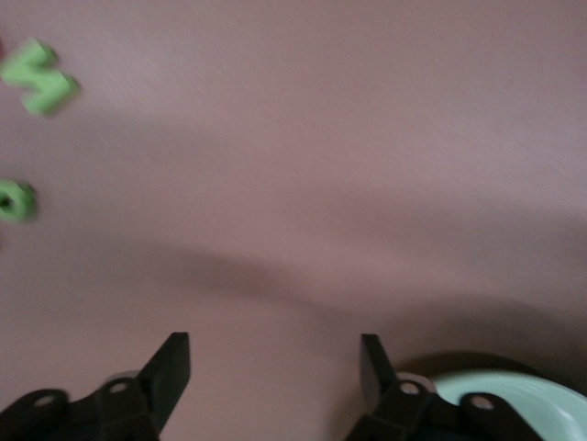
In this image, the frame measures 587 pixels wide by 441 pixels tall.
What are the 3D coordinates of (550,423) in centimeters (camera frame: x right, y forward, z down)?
(17.8, 24.8, 13.9)

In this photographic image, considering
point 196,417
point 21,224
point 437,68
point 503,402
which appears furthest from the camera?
point 196,417

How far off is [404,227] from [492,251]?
2.37 inches

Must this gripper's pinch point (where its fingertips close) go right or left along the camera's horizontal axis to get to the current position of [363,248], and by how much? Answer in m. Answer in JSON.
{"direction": "right", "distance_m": 0.054}

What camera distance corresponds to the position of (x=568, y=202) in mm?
221

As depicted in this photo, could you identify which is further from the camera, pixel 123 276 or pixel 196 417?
pixel 196 417

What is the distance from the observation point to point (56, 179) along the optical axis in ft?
0.746

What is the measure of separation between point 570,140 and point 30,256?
35.5 cm

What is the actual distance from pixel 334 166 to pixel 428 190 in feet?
0.201

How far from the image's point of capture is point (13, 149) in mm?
224

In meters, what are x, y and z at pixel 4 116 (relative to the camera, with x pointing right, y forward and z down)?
(-0.182, 0.220, -0.067)

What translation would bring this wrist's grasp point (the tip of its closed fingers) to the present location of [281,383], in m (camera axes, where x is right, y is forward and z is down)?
(-0.001, 0.090, 0.052)

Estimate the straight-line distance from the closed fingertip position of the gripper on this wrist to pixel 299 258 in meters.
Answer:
0.081

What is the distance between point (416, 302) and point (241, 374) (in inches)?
5.23

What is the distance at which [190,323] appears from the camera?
246 millimetres

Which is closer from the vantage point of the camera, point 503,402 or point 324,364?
point 503,402

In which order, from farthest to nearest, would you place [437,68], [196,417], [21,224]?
1. [196,417]
2. [21,224]
3. [437,68]

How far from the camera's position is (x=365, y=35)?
20.4 centimetres

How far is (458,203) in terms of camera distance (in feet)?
0.732

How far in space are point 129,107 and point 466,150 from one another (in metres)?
0.208

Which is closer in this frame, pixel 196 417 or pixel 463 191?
pixel 463 191

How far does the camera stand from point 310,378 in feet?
0.829

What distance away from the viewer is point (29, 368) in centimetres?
25.8

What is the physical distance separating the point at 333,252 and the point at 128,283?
140mm

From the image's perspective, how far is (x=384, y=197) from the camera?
0.734ft

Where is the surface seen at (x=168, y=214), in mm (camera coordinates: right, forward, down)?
(-83, 230, -6)

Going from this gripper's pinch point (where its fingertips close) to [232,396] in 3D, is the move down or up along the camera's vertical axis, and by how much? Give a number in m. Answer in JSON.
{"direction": "down", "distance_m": 0.063}
